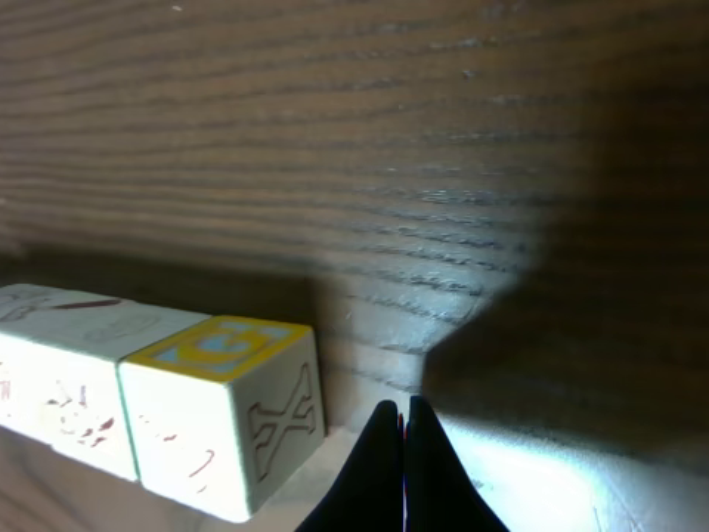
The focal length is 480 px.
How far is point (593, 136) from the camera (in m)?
0.078
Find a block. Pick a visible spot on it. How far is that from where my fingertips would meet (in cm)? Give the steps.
Where the fingertips would meet: pixel (393, 440), depth ≈ 9.5 cm
Block: pixel (223, 383), depth ≈ 8.8 cm
Ahead = object depth − fingertip depth = 8.8 − 9.5 = -0.7 cm
Right of the fingertips ≈ -3.1 cm
Down from the fingertips ≈ -1.3 cm
Total distance = √(ahead² + right² + down²) = √((-0.7)² + (-3.1)² + (-1.3)²) = 3.4 cm
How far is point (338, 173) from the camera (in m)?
0.099
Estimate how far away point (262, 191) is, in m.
0.109
